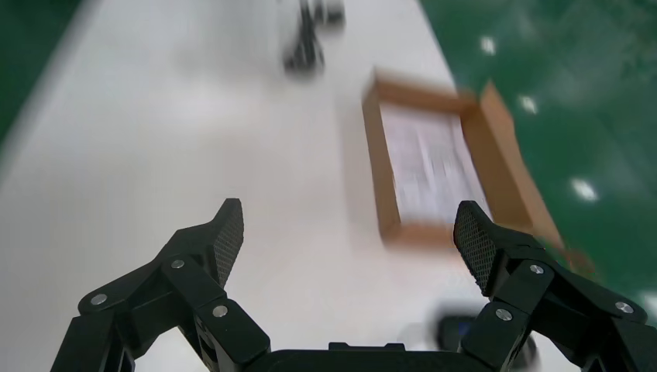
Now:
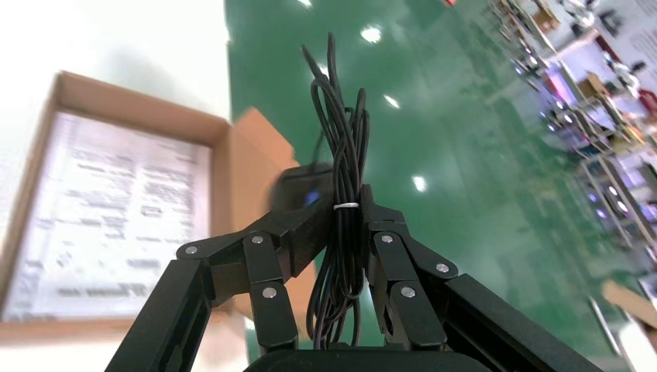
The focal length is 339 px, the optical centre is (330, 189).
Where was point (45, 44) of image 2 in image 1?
[340, 62]
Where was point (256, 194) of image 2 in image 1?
[510, 144]
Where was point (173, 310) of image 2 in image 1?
on the gripper
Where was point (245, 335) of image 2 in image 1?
hidden
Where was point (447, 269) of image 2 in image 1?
on the gripper
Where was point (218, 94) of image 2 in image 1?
[447, 78]
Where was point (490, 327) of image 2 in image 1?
on the gripper
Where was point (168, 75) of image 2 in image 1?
[412, 69]
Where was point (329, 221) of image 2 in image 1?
moved
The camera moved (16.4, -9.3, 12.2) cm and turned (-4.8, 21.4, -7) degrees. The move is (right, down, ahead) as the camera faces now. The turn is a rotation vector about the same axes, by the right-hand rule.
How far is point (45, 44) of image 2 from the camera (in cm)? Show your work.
Same point in image 1: (340, 62)
Lens distortion: small
Without the rotation = (340, 62) rotated by (4.8, -21.4, 7) degrees = (226, 15)
Disparity in x = 226 - 45 = 181 px
Pixels from centre = 226 - 330 = -104 px
Depth = (focal length * move right - pixels from centre * move ahead) / disparity = (339 * 16.4 - (-104) * 12.2) / 181 = (5559.6 - (-1268.8)) / 181 = 6828.4 / 181 = 37.7 cm
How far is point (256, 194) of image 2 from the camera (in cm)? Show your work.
Same point in image 1: (510, 144)
Lens distortion: small
Without the rotation = (510, 144) rotated by (4.8, -21.4, 7) degrees = (376, 134)
Disparity in x = 376 - 256 = 120 px
Pixels from centre = 376 - 330 = 46 px
Depth = (focal length * move right - pixels from centre * move ahead) / disparity = (339 * 16.4 - 46 * 12.2) / 120 = (5559.6 - 561.2) / 120 = 4998.4 / 120 = 41.7 cm
